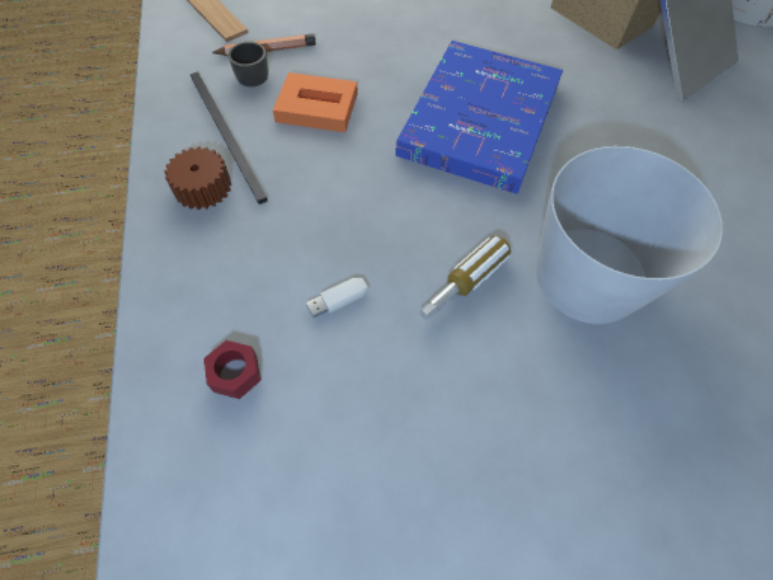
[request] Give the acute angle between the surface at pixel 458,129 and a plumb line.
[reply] about 90°
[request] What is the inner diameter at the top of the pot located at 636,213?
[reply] about 10.2 cm
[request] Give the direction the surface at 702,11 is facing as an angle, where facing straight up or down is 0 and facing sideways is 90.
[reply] about 50°
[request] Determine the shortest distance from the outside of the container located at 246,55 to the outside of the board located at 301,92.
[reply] about 2.2 cm
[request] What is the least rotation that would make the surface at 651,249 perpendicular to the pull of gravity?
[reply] about 80°
